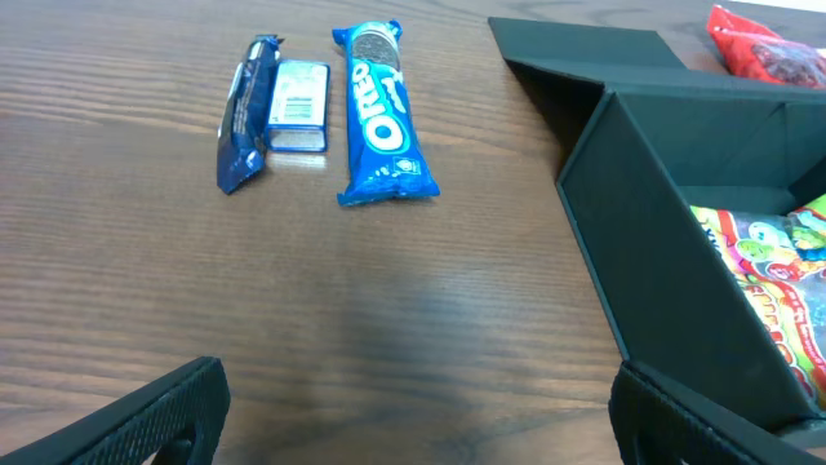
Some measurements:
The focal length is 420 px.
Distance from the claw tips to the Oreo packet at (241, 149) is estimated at 0.200 metres.
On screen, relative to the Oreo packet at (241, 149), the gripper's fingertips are lower.
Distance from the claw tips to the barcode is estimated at 0.238 metres.
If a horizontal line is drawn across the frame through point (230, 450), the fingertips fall above it.
